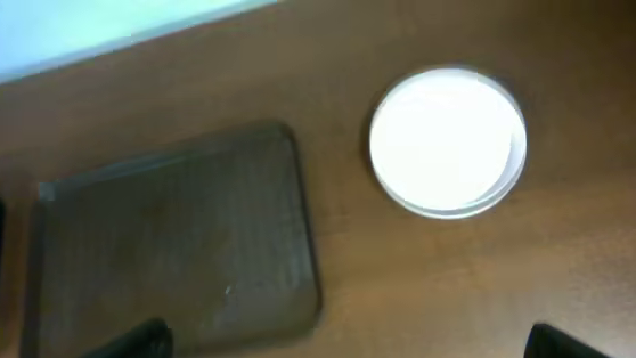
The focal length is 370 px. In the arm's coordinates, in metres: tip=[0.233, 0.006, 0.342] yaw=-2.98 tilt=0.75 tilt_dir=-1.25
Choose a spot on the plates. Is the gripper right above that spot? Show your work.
Plates: pixel (447, 141)
Spot straight below the gripper: (390, 325)
Gap right in the picture ~ 0.079 m
Gap up in the picture ~ 0.227 m
Picture right, in the arm's axes = (cos(yaw), sin(yaw)) = (cos(-2.98), sin(-2.98)) = (-0.987, -0.161)
Picture up, in the arm's axes = (-sin(yaw), cos(yaw)) = (0.161, -0.987)
Move = gap right * picture right + gap up * picture up = 0.079 * (-0.987, -0.161) + 0.227 * (0.161, -0.987) = (-0.041, -0.237) m
New position = tip + move = (0.233, 0.006) + (-0.041, -0.237) = (0.192, -0.231) m
Distance to move = sqrt((-0.041)**2 + (-0.237)**2) = 0.241 m
Lined up (within 0.02 m)? 0.241 >= 0.02, so no
